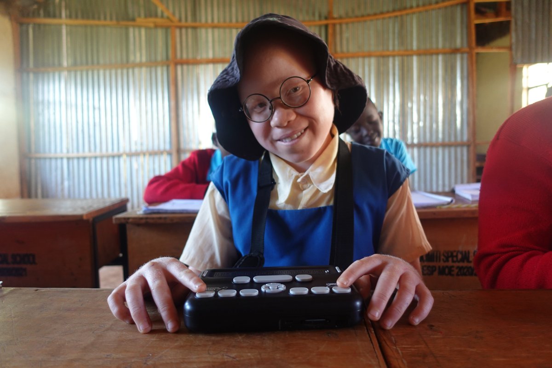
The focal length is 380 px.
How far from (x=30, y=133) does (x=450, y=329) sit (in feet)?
25.9

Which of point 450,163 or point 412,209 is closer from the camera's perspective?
point 412,209

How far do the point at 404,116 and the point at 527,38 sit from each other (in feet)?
7.49

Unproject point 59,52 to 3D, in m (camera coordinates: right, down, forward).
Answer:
(-3.85, -2.34, 6.68)

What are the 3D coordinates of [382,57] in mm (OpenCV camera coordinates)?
(1747, -2087, 6207)

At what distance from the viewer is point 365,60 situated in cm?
621

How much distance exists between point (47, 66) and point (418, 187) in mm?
6872

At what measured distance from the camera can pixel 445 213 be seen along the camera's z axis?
2012 millimetres

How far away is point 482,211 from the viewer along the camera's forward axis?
1013mm

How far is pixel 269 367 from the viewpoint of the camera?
43 centimetres

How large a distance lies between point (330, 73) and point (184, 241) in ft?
4.97

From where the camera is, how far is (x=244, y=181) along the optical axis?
114 cm

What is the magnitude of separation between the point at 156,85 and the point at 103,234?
14.9ft

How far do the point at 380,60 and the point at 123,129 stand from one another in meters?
4.57

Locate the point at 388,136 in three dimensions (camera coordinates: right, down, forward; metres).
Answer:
(1.90, -0.80, 6.34)

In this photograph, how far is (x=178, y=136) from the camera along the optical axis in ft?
21.2

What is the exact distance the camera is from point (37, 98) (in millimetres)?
6766

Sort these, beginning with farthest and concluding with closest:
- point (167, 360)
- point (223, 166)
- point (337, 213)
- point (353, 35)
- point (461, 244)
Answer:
1. point (353, 35)
2. point (461, 244)
3. point (223, 166)
4. point (337, 213)
5. point (167, 360)

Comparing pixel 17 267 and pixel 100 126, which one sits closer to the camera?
pixel 17 267

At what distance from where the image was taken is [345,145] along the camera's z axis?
1.14m

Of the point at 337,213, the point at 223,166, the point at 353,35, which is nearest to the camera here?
the point at 337,213

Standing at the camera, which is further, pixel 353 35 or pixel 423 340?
pixel 353 35

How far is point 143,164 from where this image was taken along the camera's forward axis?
6.61 metres
